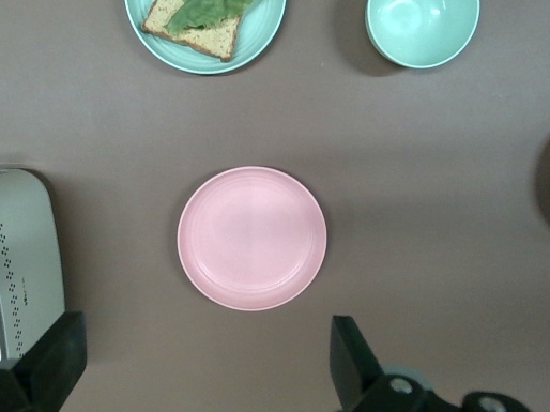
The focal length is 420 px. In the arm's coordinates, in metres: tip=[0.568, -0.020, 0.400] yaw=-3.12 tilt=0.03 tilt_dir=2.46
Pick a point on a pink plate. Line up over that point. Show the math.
Pink plate: at (251, 232)
Where the gripper would land: (220, 194)
Offset right in the picture ≈ 0.042 m
Offset up in the picture ≈ -0.055 m
Picture right, in the arm's axes = (cos(yaw), sin(yaw)) = (cos(-3.12), sin(-3.12)) = (-1.000, -0.022)
Picture up, in the arm's axes = (-sin(yaw), cos(yaw)) = (0.022, -1.000)
Move = offset right · picture right + offset up · picture up = 0.042 · (-1.000, -0.022) + (-0.055) · (0.022, -1.000) = (-0.043, 0.054) m
New position = tip + move = (0.568, -0.020) + (-0.043, 0.054) = (0.525, 0.034) m
Length of the move = √((-0.043)² + 0.054²) = 0.069 m
Lined up before the move (within 0.02 m)? 0.069 ≥ 0.02, so no
